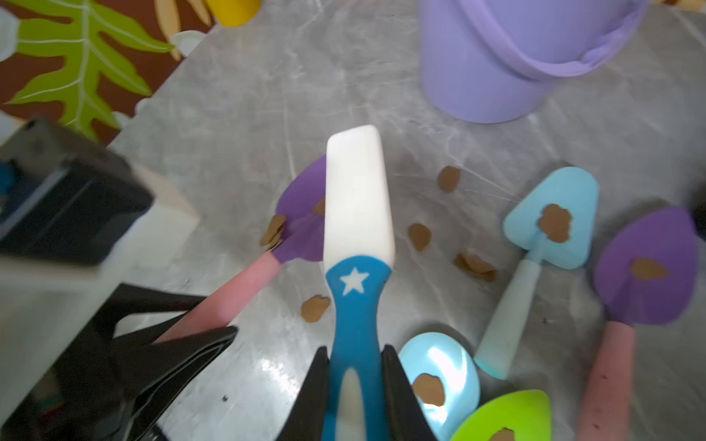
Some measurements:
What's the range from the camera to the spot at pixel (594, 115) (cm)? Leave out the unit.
27.7
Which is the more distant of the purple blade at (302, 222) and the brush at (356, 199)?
purple blade
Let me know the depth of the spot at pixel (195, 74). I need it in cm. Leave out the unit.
42.4
